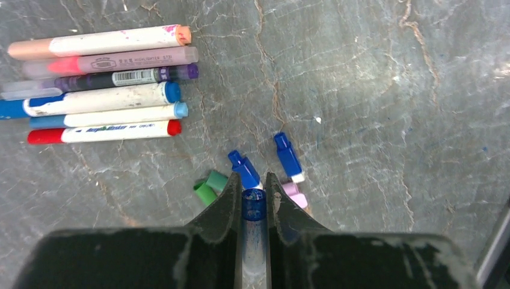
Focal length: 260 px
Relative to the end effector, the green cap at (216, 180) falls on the left.
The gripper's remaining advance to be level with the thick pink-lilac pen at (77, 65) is 0.070 metres.
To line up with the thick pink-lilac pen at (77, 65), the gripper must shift left.
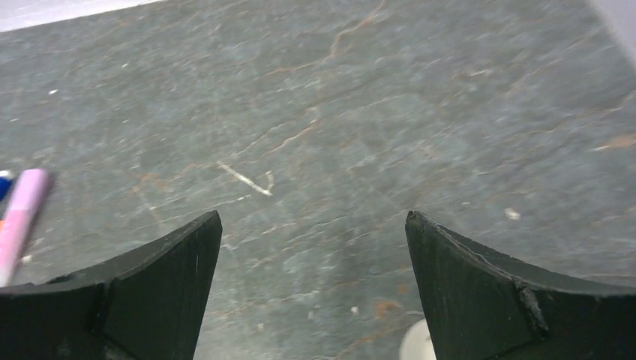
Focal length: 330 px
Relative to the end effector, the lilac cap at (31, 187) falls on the left.
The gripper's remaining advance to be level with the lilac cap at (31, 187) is 0.117 metres.
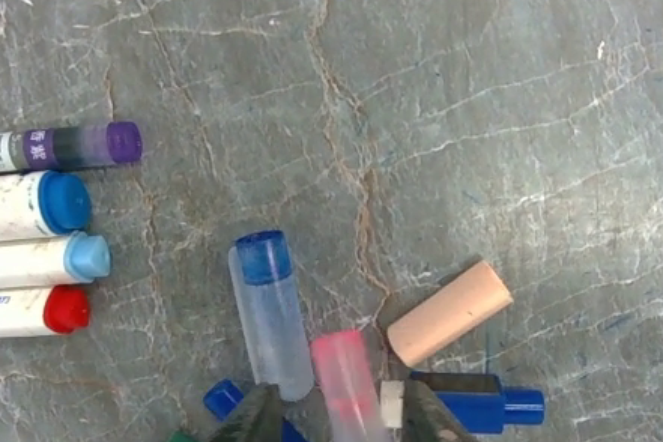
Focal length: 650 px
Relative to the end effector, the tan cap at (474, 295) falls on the right.
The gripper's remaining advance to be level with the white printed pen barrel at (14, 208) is 0.033 metres.
